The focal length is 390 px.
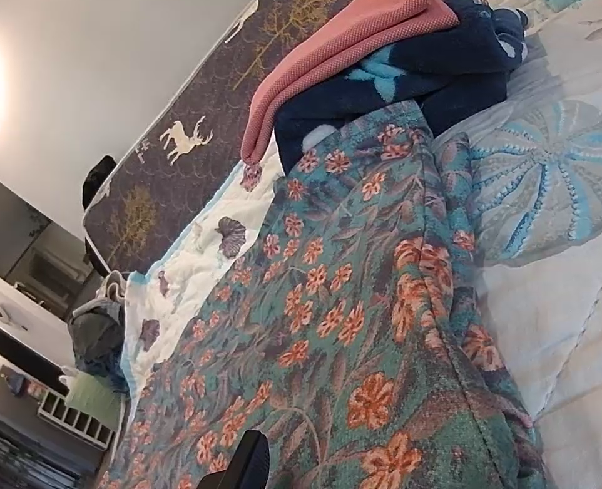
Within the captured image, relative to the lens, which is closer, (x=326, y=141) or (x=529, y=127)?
(x=529, y=127)

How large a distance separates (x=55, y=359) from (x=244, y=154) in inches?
142.53

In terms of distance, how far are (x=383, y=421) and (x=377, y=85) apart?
209mm

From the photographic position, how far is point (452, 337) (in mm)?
89

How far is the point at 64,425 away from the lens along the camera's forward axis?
331.9cm

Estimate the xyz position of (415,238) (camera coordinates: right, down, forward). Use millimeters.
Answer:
(39, -3, 131)

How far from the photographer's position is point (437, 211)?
14.5cm

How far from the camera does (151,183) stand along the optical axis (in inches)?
50.04

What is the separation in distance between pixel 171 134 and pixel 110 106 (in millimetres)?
420

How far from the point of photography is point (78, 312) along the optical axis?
1.281 m

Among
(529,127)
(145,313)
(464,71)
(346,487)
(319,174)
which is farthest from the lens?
(145,313)

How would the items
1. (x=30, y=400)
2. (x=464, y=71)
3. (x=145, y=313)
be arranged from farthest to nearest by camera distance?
(x=30, y=400) > (x=145, y=313) > (x=464, y=71)

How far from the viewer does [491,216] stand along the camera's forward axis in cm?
14.3

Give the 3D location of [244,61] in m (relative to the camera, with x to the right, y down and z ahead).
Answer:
(-0.164, -0.521, 0.994)

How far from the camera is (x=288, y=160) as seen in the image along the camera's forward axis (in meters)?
0.285

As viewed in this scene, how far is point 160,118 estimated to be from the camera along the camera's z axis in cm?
125.2

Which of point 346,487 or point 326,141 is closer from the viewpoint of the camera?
point 346,487

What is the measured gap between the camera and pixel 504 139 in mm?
178

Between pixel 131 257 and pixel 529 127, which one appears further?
pixel 131 257

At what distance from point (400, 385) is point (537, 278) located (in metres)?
0.058

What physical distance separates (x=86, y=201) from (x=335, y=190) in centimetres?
154.6

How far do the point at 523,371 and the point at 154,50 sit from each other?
1.457 m

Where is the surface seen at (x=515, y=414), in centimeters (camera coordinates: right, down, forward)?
(4.9, 3.7, 7.1)
